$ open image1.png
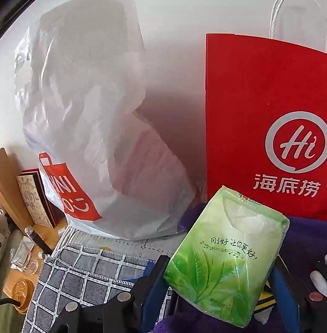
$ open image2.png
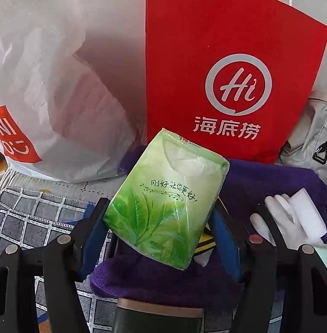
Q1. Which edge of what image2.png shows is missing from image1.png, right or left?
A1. right

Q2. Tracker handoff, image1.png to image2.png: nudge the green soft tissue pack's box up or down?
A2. up

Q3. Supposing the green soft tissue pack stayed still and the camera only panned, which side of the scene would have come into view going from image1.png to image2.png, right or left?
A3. right

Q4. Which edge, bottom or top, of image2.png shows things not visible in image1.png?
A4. bottom

